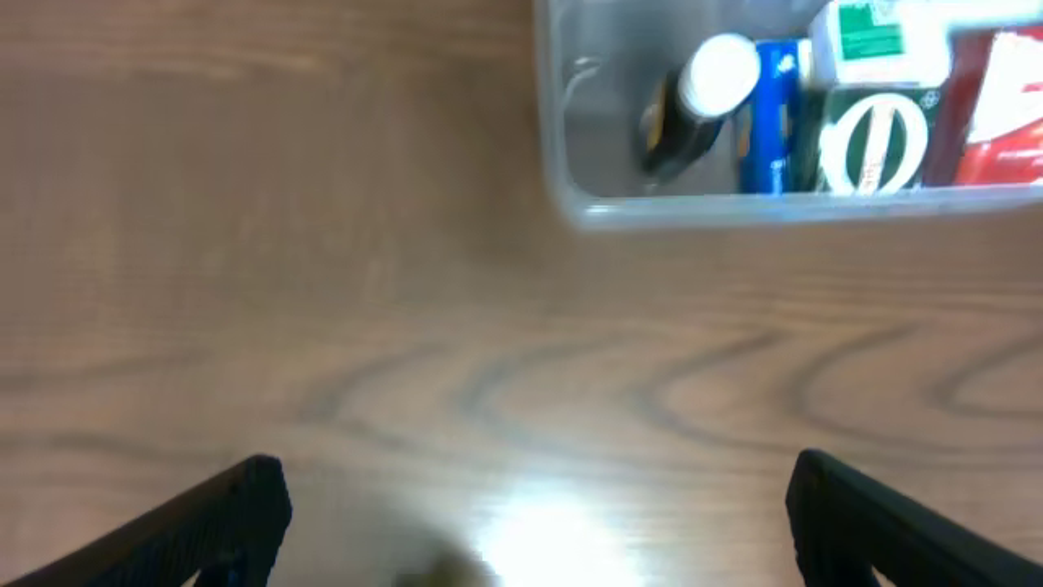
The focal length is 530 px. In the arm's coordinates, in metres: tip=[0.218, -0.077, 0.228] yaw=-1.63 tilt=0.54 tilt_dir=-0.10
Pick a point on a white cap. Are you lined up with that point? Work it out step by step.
White cap: at (722, 70)
Spot straight below the gripper: (513, 380)
Error right in the image ≈ 0.088 m
Error up in the image ≈ 0.142 m
Image right, in the arm's axes = (cos(yaw), sin(yaw)) = (cos(-1.63), sin(-1.63)) = (-0.059, -0.998)
Image up, in the arm's axes = (-sin(yaw), cos(yaw)) = (0.998, -0.059)
Move = error right * image right + error up * image up = 0.088 * (-0.059, -0.998) + 0.142 * (0.998, -0.059) = (0.137, -0.096) m
Target = tip + move = (0.218, -0.077) + (0.137, -0.096) = (0.355, -0.173) m
Distance to move = sqrt(0.137^2 + (-0.096)^2) = 0.167 m
Lined up (within 0.02 m)? 0.167 >= 0.02, so no
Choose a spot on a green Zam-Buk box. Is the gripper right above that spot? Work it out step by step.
Green Zam-Buk box: at (867, 124)
Spot straight below the gripper: (513, 380)
Error right in the image ≈ 0.181 m
Error up in the image ≈ 0.139 m
Image right, in the arm's axes = (cos(yaw), sin(yaw)) = (cos(-1.63), sin(-1.63)) = (-0.059, -0.998)
Image up, in the arm's axes = (-sin(yaw), cos(yaw)) = (0.998, -0.059)
Move = error right * image right + error up * image up = 0.181 * (-0.059, -0.998) + 0.139 * (0.998, -0.059) = (0.128, -0.189) m
Target = tip + move = (0.218, -0.077) + (0.128, -0.189) = (0.346, -0.266) m
Distance to move = sqrt(0.128^2 + (-0.189)^2) = 0.228 m
Lined up (within 0.02 m)? 0.228 >= 0.02, so no
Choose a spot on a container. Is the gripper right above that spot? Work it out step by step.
Container: at (613, 43)
Spot straight below the gripper: (513, 380)
Error right in the image ≈ 0.063 m
Error up in the image ≈ 0.221 m
Image right, in the arm's axes = (cos(yaw), sin(yaw)) = (cos(-1.63), sin(-1.63)) = (-0.059, -0.998)
Image up, in the arm's axes = (-sin(yaw), cos(yaw)) = (0.998, -0.059)
Move = error right * image right + error up * image up = 0.063 * (-0.059, -0.998) + 0.221 * (0.998, -0.059) = (0.217, -0.076) m
Target = tip + move = (0.218, -0.077) + (0.217, -0.076) = (0.435, -0.153) m
Distance to move = sqrt(0.217^2 + (-0.076)^2) = 0.230 m
Lined up (within 0.02 m)? 0.230 >= 0.02, so no
